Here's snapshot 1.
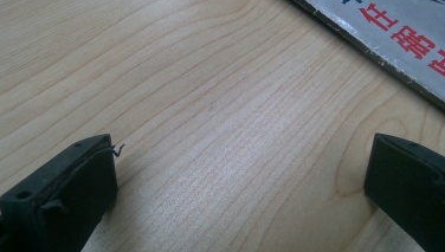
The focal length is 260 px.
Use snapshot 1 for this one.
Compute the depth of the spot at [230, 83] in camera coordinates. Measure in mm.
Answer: approx. 116 millimeters
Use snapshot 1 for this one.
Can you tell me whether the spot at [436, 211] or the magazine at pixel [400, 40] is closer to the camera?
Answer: the spot at [436, 211]
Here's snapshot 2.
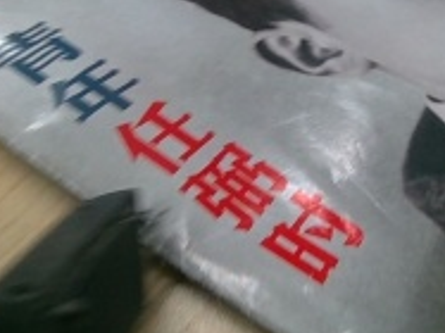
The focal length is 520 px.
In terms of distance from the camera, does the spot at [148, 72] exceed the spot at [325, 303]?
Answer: yes
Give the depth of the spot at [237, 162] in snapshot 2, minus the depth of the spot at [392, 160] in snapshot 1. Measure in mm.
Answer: 36 millimeters
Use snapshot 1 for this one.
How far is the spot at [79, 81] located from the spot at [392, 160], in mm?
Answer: approx. 125 millimeters
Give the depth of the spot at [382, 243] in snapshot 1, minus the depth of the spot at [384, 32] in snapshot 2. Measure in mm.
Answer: -45 millimeters
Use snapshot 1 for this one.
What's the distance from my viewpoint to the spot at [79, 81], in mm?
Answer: approx. 114 millimeters
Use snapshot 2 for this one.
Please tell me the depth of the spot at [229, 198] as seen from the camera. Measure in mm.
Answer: approx. 107 millimeters
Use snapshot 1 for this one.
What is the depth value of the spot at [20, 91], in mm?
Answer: approx. 111 millimeters
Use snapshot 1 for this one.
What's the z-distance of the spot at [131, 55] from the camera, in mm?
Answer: approx. 122 millimeters
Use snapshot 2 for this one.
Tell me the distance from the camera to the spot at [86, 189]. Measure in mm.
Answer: approx. 106 millimeters
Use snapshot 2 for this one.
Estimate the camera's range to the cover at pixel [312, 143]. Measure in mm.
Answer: approx. 115 millimeters
